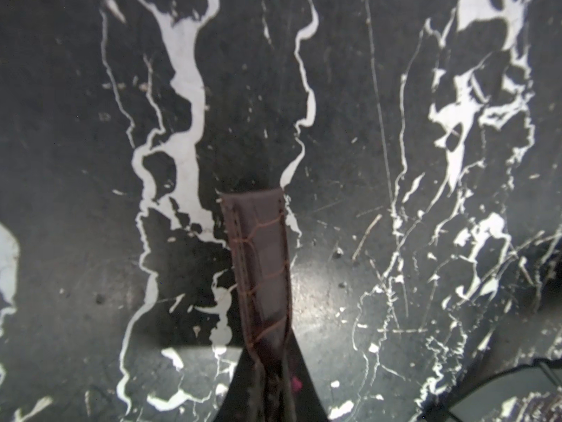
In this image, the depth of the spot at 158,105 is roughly 6.6 cm.
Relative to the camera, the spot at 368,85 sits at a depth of 7.7 cm.
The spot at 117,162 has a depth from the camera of 6.8 cm.
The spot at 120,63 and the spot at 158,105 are 1.3 cm apart.
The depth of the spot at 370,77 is 7.7 cm.
